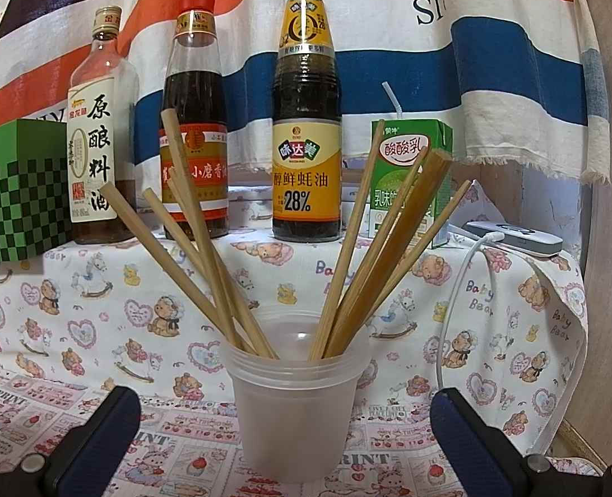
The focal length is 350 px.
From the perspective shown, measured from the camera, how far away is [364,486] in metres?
0.190

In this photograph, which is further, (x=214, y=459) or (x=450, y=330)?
(x=450, y=330)

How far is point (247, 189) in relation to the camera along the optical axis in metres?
0.375

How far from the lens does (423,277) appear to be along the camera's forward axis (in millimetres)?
264

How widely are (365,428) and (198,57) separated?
356 millimetres

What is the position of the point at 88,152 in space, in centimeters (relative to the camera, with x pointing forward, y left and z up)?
(26.5, 20.0, 9.7)

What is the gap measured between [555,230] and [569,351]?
0.127 m

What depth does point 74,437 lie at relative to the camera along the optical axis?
6.0 cm

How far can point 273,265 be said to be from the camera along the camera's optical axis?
260 millimetres

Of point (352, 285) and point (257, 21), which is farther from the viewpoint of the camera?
point (257, 21)

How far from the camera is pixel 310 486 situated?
0.622 feet

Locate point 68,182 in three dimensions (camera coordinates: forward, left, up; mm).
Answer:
(274, 229, 72)

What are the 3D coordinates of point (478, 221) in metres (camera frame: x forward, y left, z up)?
(0.321, -0.177, 0.032)

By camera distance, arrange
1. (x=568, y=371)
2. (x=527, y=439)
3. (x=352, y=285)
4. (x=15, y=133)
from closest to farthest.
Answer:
(x=352, y=285) < (x=15, y=133) < (x=568, y=371) < (x=527, y=439)

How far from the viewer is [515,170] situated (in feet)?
1.137

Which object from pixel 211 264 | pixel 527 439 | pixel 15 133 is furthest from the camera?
pixel 527 439

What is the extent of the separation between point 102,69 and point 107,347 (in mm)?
268

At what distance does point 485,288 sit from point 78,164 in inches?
15.20

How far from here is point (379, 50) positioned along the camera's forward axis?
28.7 cm

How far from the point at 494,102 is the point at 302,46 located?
152 mm

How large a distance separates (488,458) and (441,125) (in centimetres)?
25.1

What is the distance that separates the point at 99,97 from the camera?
0.836ft

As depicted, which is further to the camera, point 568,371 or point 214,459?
point 568,371
